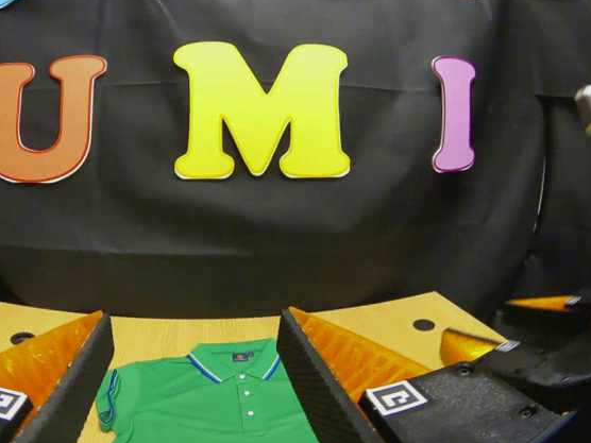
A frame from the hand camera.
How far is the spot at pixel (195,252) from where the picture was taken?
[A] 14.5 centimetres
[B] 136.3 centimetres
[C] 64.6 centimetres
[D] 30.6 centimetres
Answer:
[C] 64.6 centimetres
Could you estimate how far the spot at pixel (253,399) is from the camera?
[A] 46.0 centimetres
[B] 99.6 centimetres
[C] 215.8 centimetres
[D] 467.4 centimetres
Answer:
[A] 46.0 centimetres
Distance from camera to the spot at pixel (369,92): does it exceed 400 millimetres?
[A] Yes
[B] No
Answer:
[A] Yes
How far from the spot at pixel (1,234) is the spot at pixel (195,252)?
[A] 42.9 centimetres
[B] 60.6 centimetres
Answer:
[A] 42.9 centimetres
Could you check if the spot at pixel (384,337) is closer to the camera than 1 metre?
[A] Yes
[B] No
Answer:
[A] Yes
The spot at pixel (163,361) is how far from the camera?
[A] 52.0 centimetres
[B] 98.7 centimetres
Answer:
[A] 52.0 centimetres
